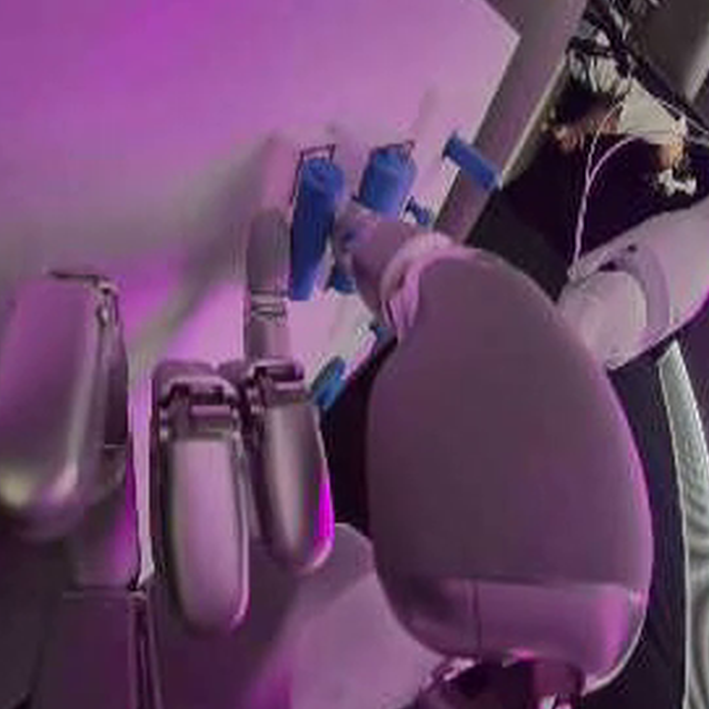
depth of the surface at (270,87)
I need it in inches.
3.7 in.
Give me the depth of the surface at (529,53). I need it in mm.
312 mm.
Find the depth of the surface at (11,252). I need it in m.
0.055 m.
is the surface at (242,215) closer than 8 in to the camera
Yes.
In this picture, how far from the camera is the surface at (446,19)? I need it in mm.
145 mm.
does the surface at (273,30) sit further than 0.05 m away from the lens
Yes.
